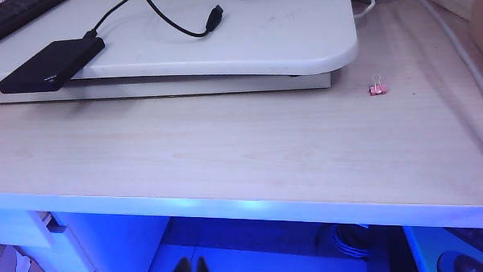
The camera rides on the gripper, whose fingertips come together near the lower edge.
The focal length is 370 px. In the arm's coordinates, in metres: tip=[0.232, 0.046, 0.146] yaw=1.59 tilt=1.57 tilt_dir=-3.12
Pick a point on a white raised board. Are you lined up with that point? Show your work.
White raised board: pixel (289, 39)
Going straight down, the gripper lands: below the picture
Error right in the picture ≈ 0.058 m
Error up in the picture ≈ 0.336 m
Picture right, in the arm's axes = (cos(yaw), sin(yaw)) = (cos(1.59), sin(1.59)) = (-0.019, 1.000)
Picture up, in the arm's axes = (-sin(yaw), cos(yaw)) = (-1.000, -0.019)
Move = error right × picture right + error up × picture up = 0.058 × (-0.019, 1.000) + 0.336 × (-1.000, -0.019) = (-0.337, 0.052) m
New position = tip + move = (0.232, 0.046) + (-0.337, 0.052) = (-0.105, 0.098) m
Length of the move = √((-0.337)² + 0.052²) = 0.341 m
Lined up (within 0.02 m)? 0.341 ≥ 0.02, so no
